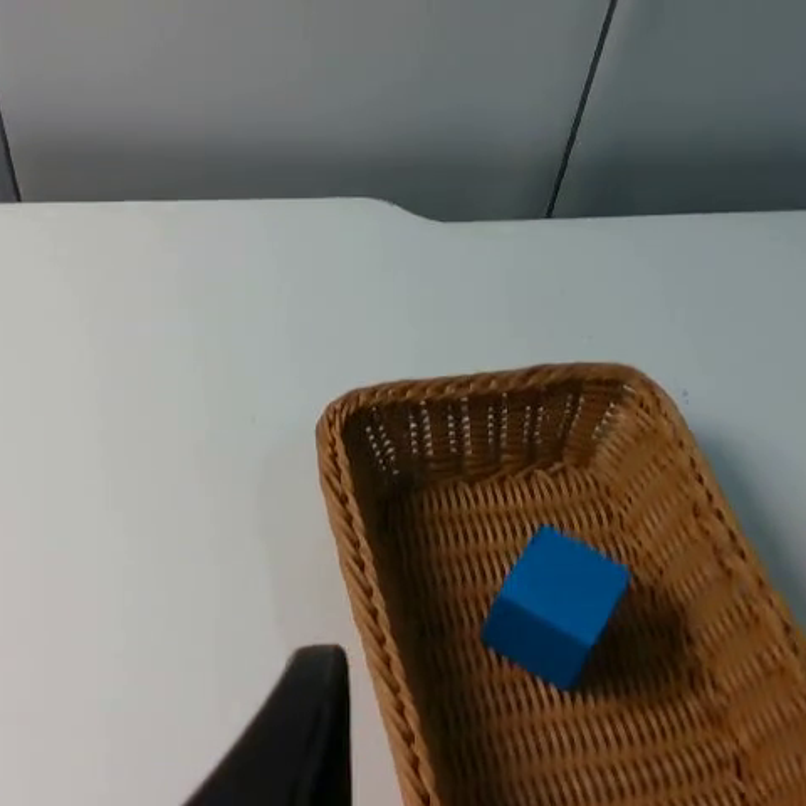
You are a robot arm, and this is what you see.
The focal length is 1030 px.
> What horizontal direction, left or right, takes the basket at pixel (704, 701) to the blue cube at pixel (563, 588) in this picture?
Left
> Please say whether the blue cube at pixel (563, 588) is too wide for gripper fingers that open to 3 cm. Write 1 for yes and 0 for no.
1
